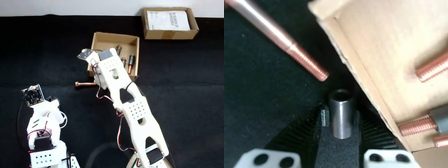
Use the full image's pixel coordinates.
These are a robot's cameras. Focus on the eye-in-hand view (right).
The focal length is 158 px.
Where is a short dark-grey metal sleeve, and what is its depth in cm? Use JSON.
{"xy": [341, 109], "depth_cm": 11.1}
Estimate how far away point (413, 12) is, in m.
0.095
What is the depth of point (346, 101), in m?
0.109
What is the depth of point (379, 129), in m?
0.094
